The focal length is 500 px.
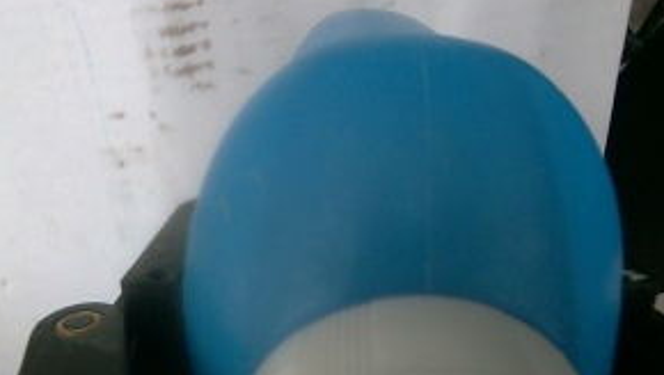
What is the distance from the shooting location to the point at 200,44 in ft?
0.934

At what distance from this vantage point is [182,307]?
0.262 ft

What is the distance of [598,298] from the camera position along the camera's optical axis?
74 mm

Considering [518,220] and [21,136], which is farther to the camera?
[21,136]

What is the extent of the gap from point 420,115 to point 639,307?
0.048 metres

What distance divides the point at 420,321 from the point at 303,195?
24mm

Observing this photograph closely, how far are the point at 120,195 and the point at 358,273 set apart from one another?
295 millimetres

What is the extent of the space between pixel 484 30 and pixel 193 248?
0.777 feet

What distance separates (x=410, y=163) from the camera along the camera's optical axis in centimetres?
7.1

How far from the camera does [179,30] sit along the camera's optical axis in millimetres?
283

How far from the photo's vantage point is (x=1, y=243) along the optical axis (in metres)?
0.348

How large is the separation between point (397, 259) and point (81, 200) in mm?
316

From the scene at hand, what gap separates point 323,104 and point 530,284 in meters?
0.039

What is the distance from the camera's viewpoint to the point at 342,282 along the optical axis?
0.221 feet

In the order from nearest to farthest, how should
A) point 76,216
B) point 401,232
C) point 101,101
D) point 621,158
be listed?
point 401,232, point 101,101, point 76,216, point 621,158

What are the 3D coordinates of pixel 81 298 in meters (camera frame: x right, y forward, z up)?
(-0.188, 0.361, -0.083)

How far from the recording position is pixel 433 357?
52 millimetres

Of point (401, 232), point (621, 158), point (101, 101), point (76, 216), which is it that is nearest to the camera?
point (401, 232)

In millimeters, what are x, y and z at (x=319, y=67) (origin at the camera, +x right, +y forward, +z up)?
(-2, 77, 18)

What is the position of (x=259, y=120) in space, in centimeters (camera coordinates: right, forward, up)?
(-1.1, 7.7, 1.0)

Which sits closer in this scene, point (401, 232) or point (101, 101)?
point (401, 232)

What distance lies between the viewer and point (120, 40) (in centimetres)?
28.7

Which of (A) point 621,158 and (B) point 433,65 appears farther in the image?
(A) point 621,158
